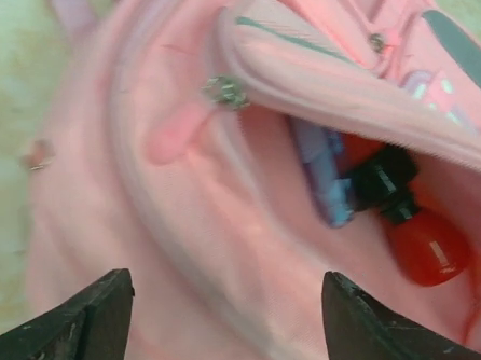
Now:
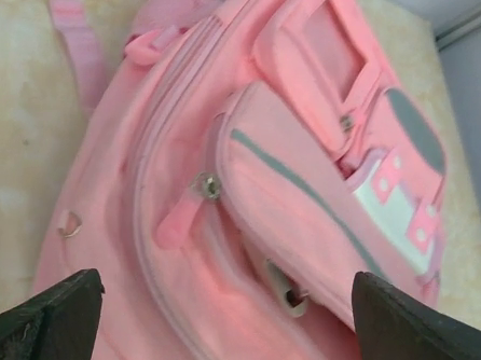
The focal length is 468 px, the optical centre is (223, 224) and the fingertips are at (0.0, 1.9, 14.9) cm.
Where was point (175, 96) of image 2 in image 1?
[161, 1]
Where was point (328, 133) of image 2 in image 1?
[356, 51]
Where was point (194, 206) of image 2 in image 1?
[199, 109]
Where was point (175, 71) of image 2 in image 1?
out of view
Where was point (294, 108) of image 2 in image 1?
[311, 21]
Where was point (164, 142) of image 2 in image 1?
[151, 47]
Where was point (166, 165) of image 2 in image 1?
[156, 72]
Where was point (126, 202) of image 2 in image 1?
[107, 118]
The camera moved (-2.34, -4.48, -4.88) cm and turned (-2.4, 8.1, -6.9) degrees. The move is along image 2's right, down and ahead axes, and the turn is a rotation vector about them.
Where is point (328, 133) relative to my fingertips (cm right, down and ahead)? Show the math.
Match in image 1: (356, 51)
Lens distortion: small
With the camera's turn undone = (356, 51) rotated by (2.4, -8.1, 6.9) degrees = (309, 48)
Parallax in y = 48 − 133 = -85 px
Pixels from centre = 48 − 224 = -176 px
Depth = (focal length × move down − pixels from centre × move ahead) / parallax = (468 × (-4.48) − (-176) × (-4.88)) / (-85) = (-2096.64 − 858.88) / (-85) = -2955.52 / (-85) = 34.8 cm
Right of the camera = (x − centre x) × depth / focal length = (328 − 223) × 34.8 / 468 = 7.8 cm
Down from the camera = (y − centre y) × depth / focal length = (133 − 224) × 34.8 / 468 = -6.8 cm
From the fingertips = (right, down, depth) − fingertips = (7.8, -6.8, 34.8) − (0.0, 1.9, 14.9) = (7.8, -8.7, 19.9) cm
Between the fingers? no
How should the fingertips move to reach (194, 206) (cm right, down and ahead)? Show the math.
Match in image 1: (199, 109)
Lens distortion: small
With the camera's turn undone = (199, 109) rotated by (2.4, -8.1, 6.9) degrees = (147, 80)
Parallax in y = 80 − 206 = -126 px
Pixels from centre = 80 − 224 = -144 px
Depth = (focal length × move down − pixels from centre × move ahead) / parallax = (468 × (-4.48) − (-144) × (-4.88)) / (-126) = (-2096.64 − 702.72) / (-126) = -2799.36 / (-126) = 22.2 cm
Right of the camera = (x − centre x) × depth / focal length = (194 − 223) × 22.2 / 468 = -1.4 cm
Down from the camera = (y − centre y) × depth / focal length = (206 − 224) × 22.2 / 468 = -0.9 cm
From the fingertips = (right, down, depth) − fingertips = (-1.4, -0.9, 22.2) − (0.0, 1.9, 14.9) = (-1.4, -2.8, 7.3) cm
Between the fingers? no
